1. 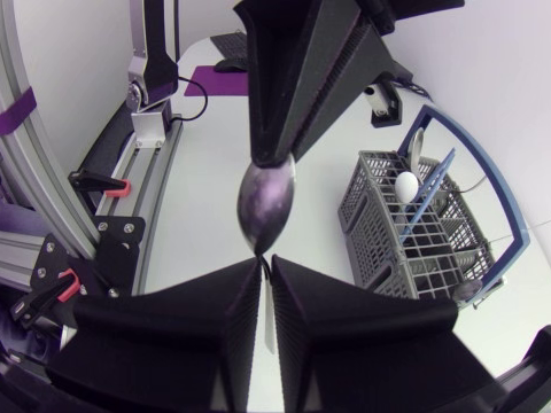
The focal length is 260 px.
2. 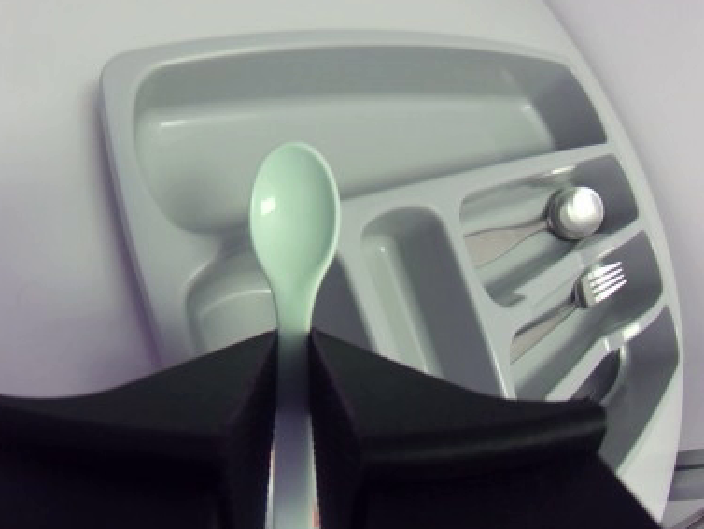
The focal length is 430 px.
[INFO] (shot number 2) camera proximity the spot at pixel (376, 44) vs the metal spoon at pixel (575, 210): spot at pixel (376, 44)
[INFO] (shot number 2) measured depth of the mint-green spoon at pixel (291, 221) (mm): 101
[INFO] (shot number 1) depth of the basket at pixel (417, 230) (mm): 260
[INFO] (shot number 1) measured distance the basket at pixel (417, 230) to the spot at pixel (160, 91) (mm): 408
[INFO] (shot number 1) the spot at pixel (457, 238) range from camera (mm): 303
